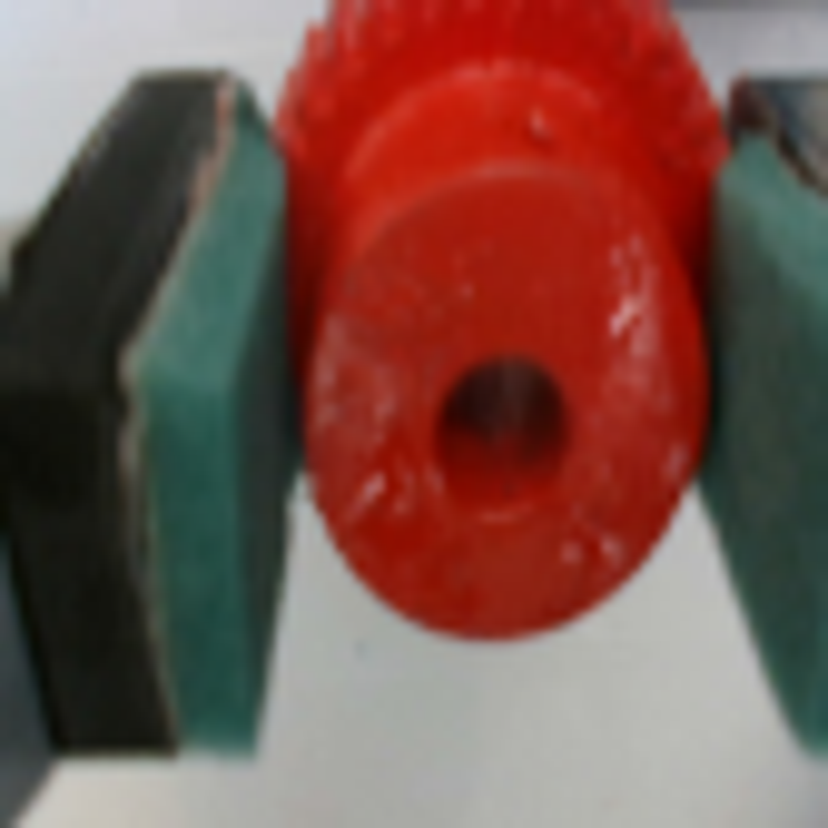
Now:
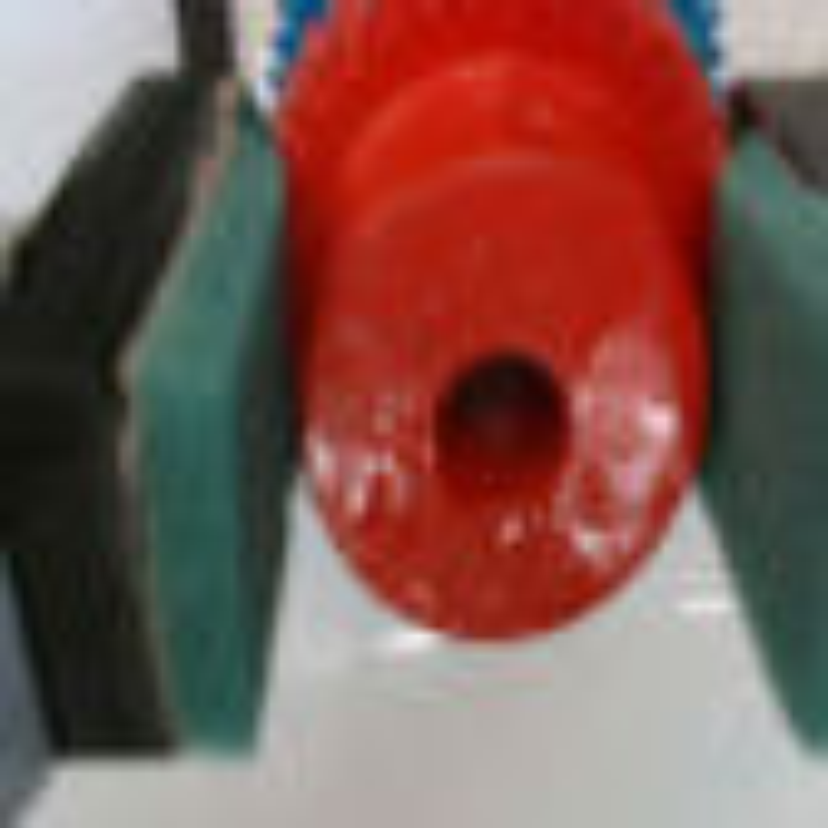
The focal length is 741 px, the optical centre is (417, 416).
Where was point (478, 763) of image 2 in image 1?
[522, 786]
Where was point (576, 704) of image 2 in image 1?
[614, 725]
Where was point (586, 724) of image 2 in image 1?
[623, 742]
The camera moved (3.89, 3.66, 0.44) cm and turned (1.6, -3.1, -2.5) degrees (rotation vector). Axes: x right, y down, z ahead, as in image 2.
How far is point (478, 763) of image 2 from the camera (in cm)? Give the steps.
Same point in image 1: (522, 786)
Lens distortion: too large to triangulate
Estimated depth ≈ 38.1 cm
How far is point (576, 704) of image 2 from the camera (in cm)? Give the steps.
Same point in image 1: (614, 725)
Lens distortion: too large to triangulate
Estimated depth ≈ 37.1 cm
